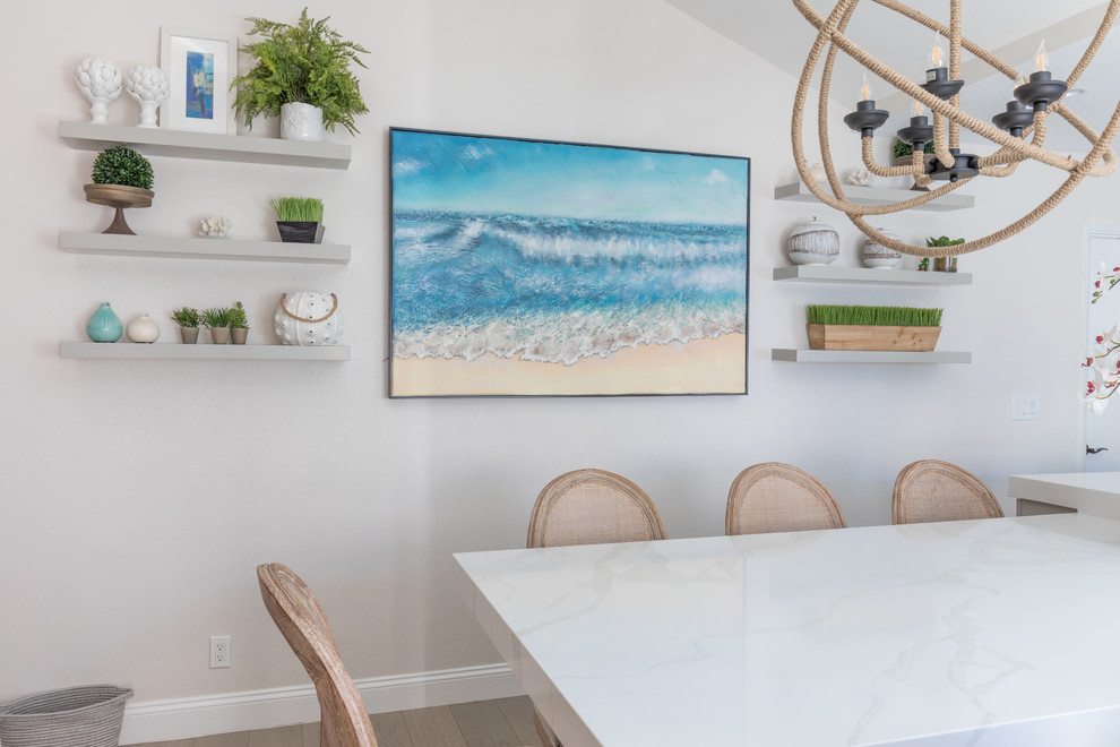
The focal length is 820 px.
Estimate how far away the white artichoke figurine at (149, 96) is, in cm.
252.7
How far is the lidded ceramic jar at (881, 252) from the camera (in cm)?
339.6
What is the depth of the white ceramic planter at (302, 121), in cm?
263.3
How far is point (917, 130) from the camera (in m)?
1.588
